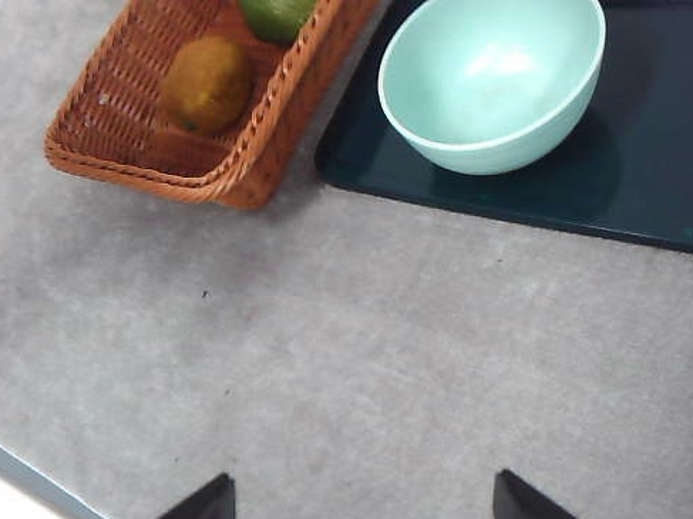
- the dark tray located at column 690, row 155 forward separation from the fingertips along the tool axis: 9.5 inches
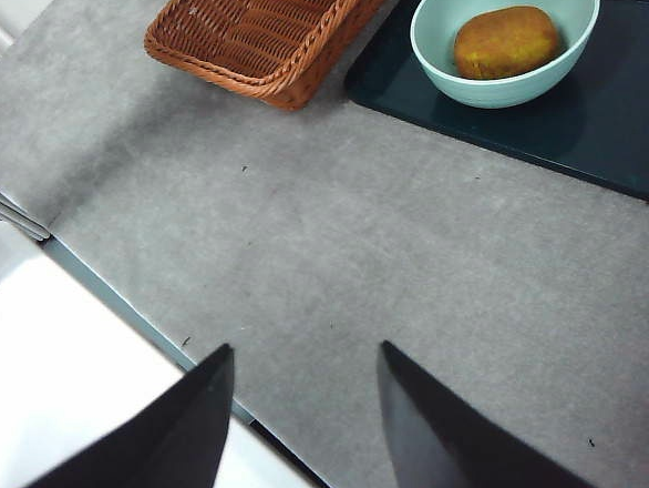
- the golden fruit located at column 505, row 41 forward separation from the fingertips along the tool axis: 10.3 inches
